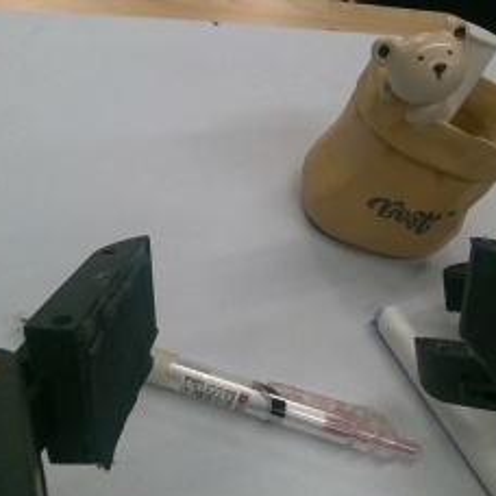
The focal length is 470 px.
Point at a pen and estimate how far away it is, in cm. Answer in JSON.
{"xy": [349, 425], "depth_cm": 16.9}
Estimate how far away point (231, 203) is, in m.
0.23
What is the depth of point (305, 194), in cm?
23.7
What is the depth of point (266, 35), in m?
0.36
